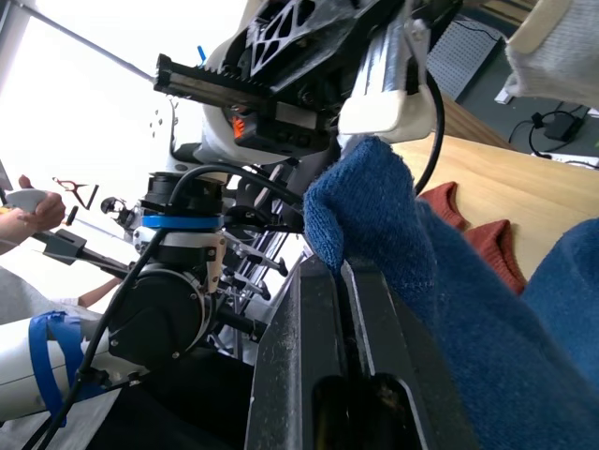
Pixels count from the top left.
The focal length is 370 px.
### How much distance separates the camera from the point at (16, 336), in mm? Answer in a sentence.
The camera sees the point at (16, 336) at a depth of 249mm.

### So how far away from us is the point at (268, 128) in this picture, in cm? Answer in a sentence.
The distance between the lens and the point at (268, 128) is 14.5cm.

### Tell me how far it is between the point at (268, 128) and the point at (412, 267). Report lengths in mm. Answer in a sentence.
The actual distance between the point at (268, 128) and the point at (412, 267) is close to 79mm.

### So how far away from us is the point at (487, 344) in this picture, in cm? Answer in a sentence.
The distance from the camera to the point at (487, 344) is 10.8cm.

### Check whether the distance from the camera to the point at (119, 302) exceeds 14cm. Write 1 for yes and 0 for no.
1

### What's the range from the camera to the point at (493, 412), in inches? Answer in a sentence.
From the viewpoint of this photo, the point at (493, 412) is 3.7in away.

